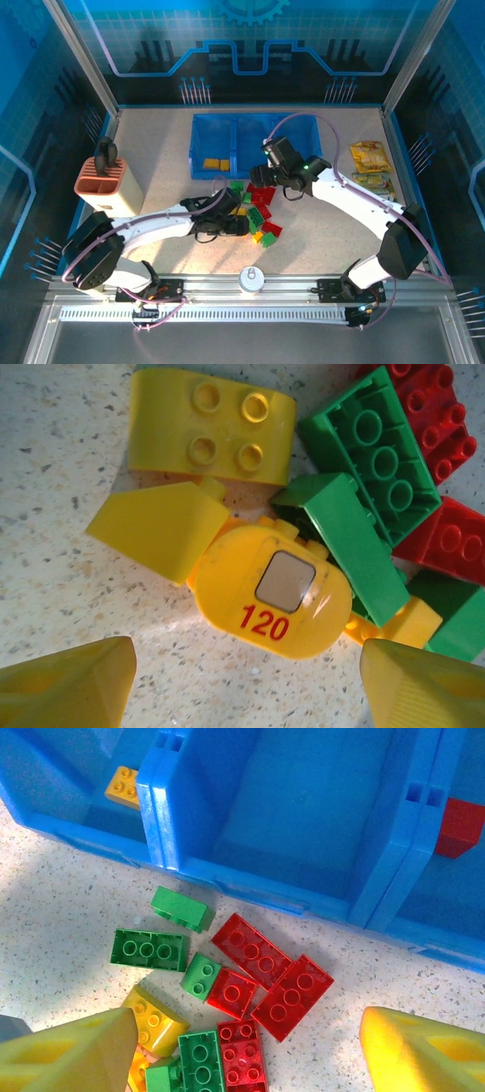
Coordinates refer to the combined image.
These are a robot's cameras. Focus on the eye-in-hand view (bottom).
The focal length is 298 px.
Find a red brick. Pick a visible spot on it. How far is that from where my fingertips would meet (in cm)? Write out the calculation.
Where the fingertips would meet: pixel (248, 1023), depth ≈ 9.3 cm
Red brick: pixel (464, 826), depth ≈ 22.4 cm
Ahead = object depth - fingertip depth = 22.4 - 9.3 = 13.1 cm
Right of the fingertips ≈ 16.7 cm
Down from the fingertips ≈ -10.0 cm
Distance = √(ahead² + right² + down²) = √(13.1² + 16.7² + (-10.0)²) = 23.5 cm
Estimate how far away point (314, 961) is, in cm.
25.4
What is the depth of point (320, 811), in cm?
27.6
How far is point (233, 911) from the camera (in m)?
0.274
